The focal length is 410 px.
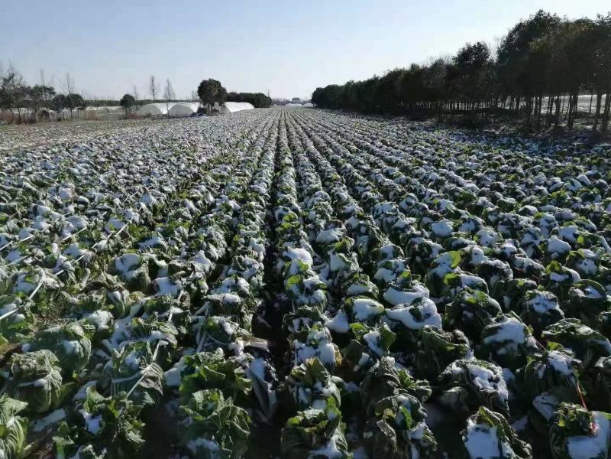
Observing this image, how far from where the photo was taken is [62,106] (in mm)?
60344

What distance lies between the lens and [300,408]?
388 cm

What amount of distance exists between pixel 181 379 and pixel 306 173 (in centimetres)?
1102

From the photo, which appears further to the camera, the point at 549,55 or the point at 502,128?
the point at 502,128

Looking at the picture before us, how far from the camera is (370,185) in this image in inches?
489

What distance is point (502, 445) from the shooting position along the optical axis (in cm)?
317

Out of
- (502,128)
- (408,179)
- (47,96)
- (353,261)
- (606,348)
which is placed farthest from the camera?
(47,96)

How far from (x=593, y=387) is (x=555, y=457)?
1.07 meters

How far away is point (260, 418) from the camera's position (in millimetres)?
4133

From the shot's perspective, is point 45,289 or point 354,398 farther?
point 45,289

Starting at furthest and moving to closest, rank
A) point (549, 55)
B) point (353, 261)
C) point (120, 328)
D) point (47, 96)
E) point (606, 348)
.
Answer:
point (47, 96), point (549, 55), point (353, 261), point (120, 328), point (606, 348)

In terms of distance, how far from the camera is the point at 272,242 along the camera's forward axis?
29.0ft

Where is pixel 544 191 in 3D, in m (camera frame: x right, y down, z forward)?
(6.17, -0.97, 10.66)

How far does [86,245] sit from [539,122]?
3197 cm

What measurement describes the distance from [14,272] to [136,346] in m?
2.94

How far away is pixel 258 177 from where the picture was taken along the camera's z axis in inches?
562

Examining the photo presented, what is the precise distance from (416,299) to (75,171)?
13275mm

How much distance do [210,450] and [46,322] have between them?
13.0 feet

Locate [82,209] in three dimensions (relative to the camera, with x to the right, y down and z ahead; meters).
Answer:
(-5.68, -0.52, 10.55)

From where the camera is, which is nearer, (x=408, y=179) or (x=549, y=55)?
(x=408, y=179)

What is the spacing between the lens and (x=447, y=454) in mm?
3717

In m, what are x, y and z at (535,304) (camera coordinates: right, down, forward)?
(2.78, 0.90, 5.02)

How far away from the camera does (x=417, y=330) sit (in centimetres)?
464
